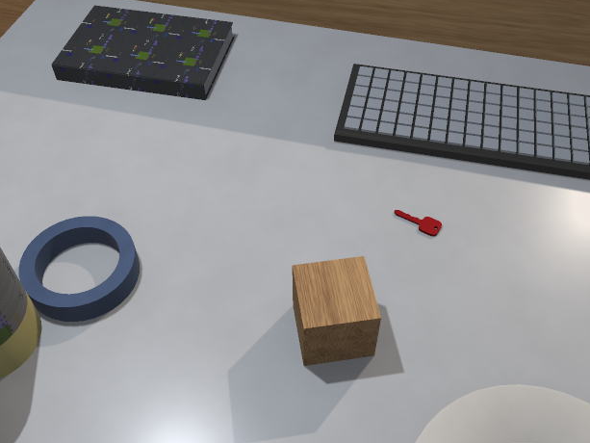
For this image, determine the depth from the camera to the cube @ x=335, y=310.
around 0.521 metres

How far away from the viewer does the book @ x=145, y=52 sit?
around 0.805 metres

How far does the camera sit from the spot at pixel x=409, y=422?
around 0.525 metres

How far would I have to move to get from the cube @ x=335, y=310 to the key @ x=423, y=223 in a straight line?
around 0.177 metres

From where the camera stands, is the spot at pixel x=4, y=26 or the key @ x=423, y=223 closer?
the key @ x=423, y=223

